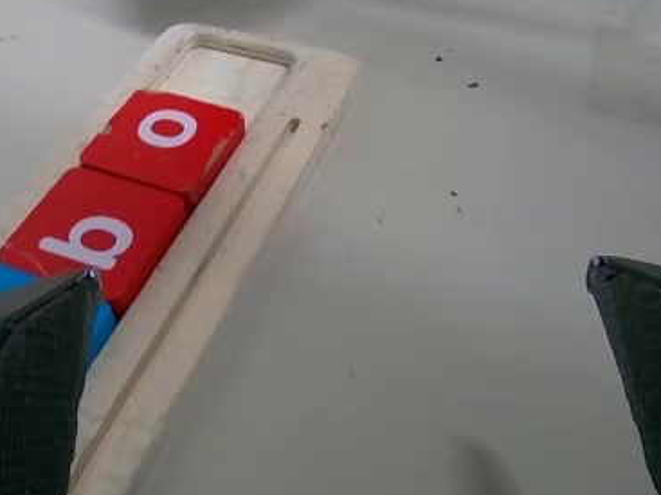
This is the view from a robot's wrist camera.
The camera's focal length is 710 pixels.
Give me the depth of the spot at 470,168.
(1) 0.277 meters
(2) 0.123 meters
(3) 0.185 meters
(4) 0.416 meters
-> 3
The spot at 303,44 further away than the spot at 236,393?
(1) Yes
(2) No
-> 1
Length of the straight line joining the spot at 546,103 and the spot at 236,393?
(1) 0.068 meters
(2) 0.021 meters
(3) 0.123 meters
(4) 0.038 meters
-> 3
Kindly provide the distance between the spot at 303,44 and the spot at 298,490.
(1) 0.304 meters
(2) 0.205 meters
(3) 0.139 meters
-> 3
